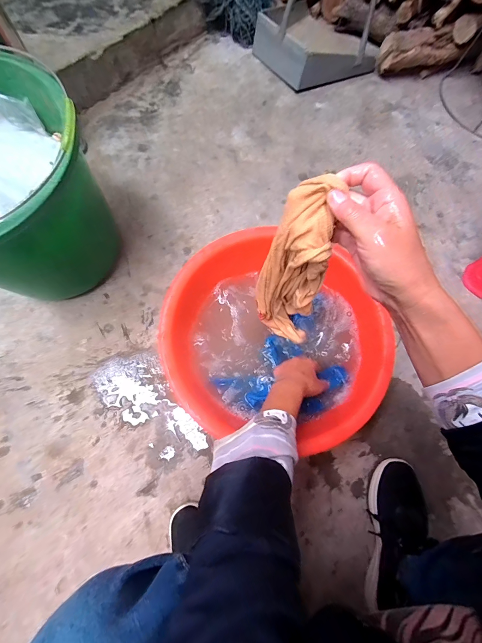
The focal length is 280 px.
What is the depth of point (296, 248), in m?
0.393
